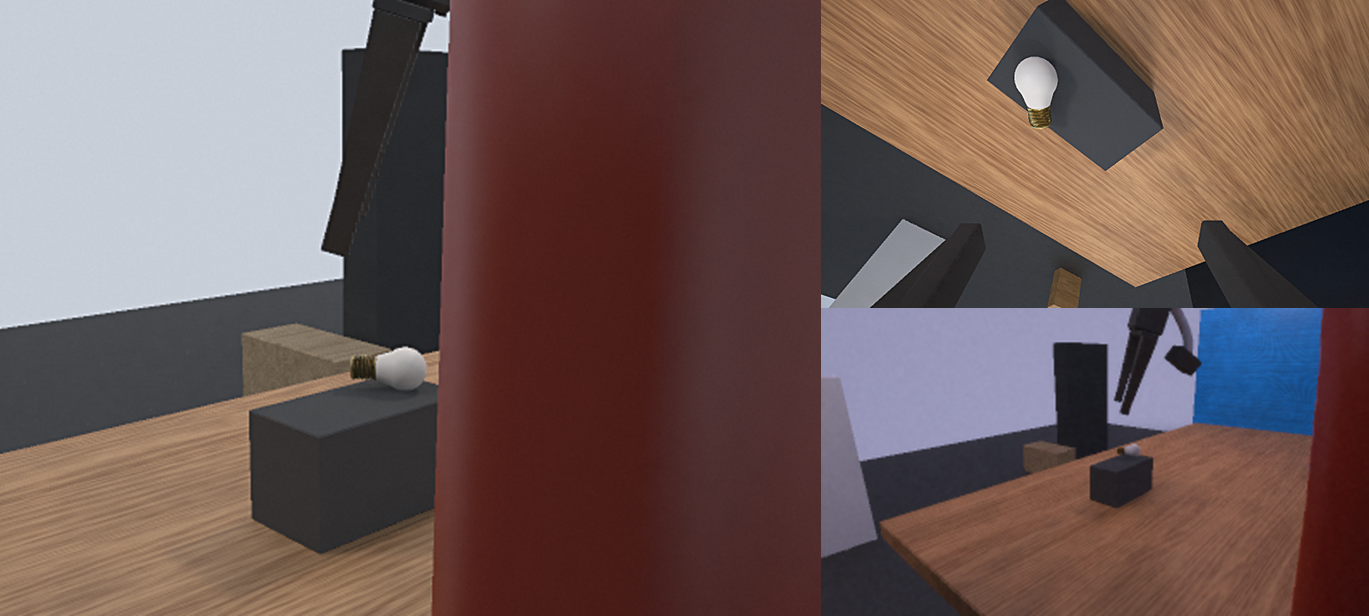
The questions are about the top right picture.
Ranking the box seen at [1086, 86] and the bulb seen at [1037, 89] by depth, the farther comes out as the box.
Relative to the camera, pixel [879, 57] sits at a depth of 22 cm.
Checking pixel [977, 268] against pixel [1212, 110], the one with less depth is pixel [1212, 110].
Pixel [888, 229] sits 203 cm from the camera.
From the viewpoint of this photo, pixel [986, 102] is 24 cm away.
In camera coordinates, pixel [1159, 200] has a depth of 30 cm.
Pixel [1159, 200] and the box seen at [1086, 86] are 19 cm apart.
